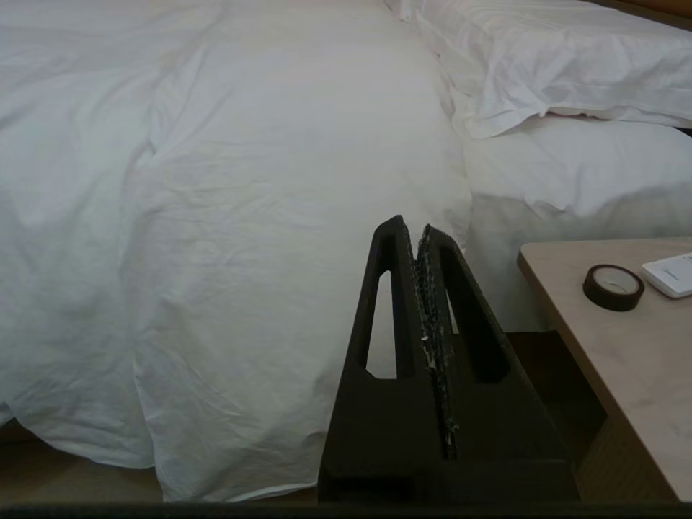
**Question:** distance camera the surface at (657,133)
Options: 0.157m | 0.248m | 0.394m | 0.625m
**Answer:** 0.625m

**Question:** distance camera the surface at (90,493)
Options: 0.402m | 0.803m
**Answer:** 0.803m

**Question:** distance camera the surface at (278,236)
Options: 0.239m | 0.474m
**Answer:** 0.474m

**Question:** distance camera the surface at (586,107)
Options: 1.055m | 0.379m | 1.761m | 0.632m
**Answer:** 0.632m

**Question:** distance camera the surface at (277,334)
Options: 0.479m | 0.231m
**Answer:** 0.479m

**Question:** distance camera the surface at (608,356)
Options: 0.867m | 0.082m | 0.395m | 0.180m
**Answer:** 0.395m

